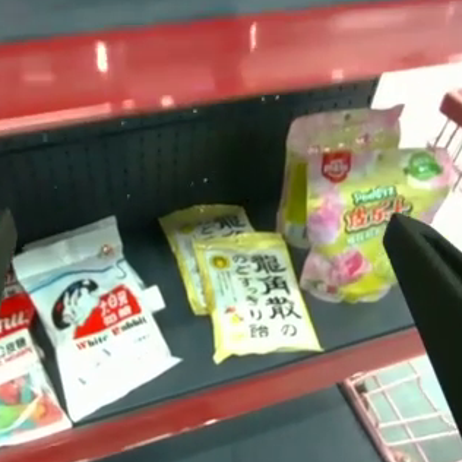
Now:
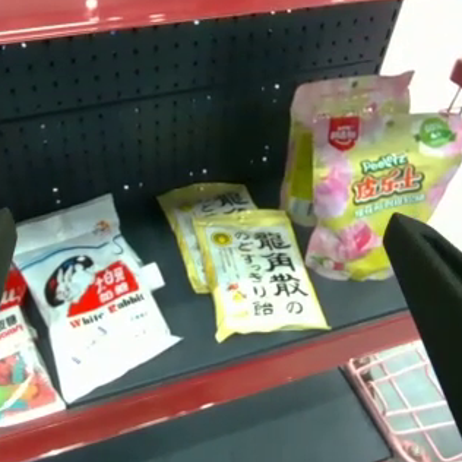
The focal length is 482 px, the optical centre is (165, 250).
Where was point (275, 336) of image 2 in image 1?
[270, 358]
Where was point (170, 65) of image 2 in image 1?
hidden
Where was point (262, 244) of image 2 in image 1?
[259, 267]
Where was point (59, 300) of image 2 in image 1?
[65, 323]
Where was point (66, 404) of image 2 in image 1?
[72, 422]
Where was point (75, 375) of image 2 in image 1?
[81, 395]
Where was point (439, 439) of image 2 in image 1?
[430, 450]
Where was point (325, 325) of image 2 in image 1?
[318, 347]
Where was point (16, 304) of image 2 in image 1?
[25, 327]
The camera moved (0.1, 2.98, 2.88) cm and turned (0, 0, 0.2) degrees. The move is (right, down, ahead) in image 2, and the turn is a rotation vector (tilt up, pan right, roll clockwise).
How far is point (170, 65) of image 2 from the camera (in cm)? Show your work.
In image 1: hidden, so can't triangulate
Depth ≈ 58.4 cm
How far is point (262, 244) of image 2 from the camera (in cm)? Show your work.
In image 1: (259, 267)
Lens distortion: small
Without the rotation = (259, 267) rotated by (0, 0, -0.2) degrees = (259, 267)
Shift in y = 267 − 244 = 23 px
Pixels from centre = 267 − 250 = 17 px
Depth = (focal length × move down − pixels from centre × move ahead) / shift = (482 × 2.98 − 17 × 2.88) / 23 = (1436.36 − 48.96) / 23 = 1387.4 / 23 = 60.3 cm
